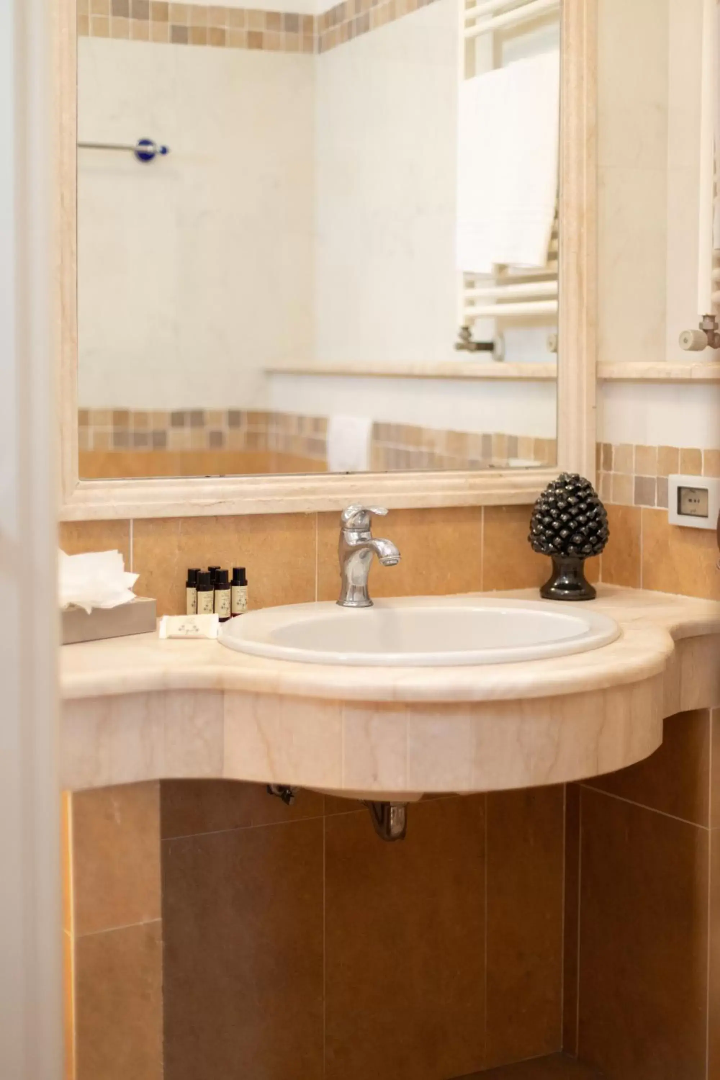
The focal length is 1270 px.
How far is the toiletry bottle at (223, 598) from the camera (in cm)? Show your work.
Endpoints: (222, 569), (222, 622)
Actual size: about 7.0 cm
Size in the image = 622 - 569 = 53 px
Distance = focal length * actual size / size in the image = 1270 * 7.0 / 53 = 167.7 cm
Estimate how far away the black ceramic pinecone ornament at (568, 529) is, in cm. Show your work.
Endpoints: (568, 472), (568, 601)
Actual size: about 18.3 cm
Size in the image = 601 - 472 = 129 px
Distance = focal length * actual size / size in the image = 1270 * 18.3 / 129 = 180.2 cm
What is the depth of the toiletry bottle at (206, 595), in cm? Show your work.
Endpoints: (205, 570), (205, 614)
Actual size: about 5.8 cm
Size in the image = 614 - 570 = 44 px
Distance = focal length * actual size / size in the image = 1270 * 5.8 / 44 = 167.4 cm
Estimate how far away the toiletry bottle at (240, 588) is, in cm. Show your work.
Endpoints: (240, 567), (239, 615)
Actual size: about 6.4 cm
Size in the image = sqrt((240 - 239)^2 + (615 - 567)^2) = 48 px
Distance = focal length * actual size / size in the image = 1270 * 6.4 / 48 = 169.3 cm
